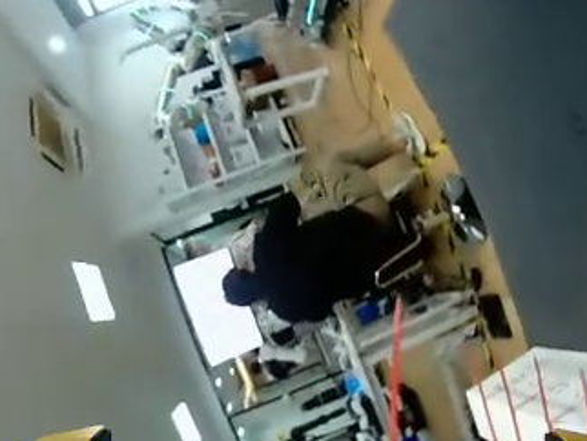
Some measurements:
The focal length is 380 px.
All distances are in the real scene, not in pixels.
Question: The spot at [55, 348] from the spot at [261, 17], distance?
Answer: 2.73 m

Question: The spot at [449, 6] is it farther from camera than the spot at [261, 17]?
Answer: no

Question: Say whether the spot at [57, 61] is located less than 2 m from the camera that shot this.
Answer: no

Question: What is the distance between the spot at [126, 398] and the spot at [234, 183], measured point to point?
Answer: 2.80 m

